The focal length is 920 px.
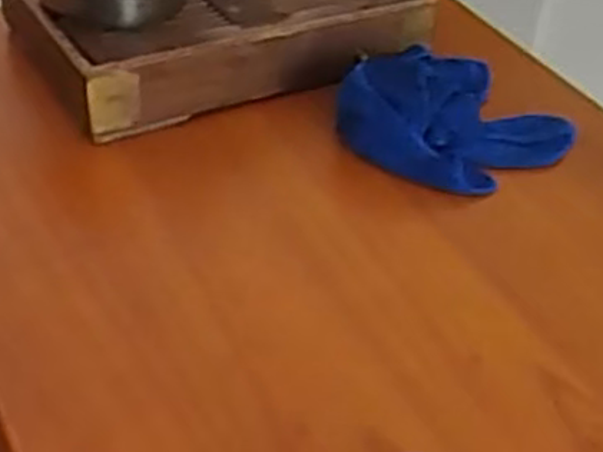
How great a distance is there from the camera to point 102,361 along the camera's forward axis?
574 mm

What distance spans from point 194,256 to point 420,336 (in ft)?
0.556

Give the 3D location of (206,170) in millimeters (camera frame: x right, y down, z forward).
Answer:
(-72, -42, 717)

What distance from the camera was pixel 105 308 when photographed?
0.607m

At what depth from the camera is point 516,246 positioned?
645mm

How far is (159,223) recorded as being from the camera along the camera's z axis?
67.4cm

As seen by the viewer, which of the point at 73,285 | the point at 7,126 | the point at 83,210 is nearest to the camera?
the point at 73,285

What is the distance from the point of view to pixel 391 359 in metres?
0.569

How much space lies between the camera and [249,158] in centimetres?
72.9

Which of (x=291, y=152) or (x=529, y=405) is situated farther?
(x=291, y=152)

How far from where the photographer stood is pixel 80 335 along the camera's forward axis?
588 millimetres

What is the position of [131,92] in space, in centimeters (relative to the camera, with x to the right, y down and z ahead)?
(-13.0, -10.3, 72.0)

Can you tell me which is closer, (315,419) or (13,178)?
(315,419)

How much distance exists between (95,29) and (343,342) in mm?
343

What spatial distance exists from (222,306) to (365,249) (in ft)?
0.354

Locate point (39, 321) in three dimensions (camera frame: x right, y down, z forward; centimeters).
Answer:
(-16.3, 6.0, 59.7)

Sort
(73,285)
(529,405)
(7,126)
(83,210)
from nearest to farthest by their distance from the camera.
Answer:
(529,405) < (73,285) < (83,210) < (7,126)

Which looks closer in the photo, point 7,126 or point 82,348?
point 82,348

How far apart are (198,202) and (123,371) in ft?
0.538

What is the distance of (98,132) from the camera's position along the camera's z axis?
73.3 centimetres

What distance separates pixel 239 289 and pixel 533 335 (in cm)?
19.4

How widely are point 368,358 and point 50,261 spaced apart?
0.759 feet

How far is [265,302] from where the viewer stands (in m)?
0.606
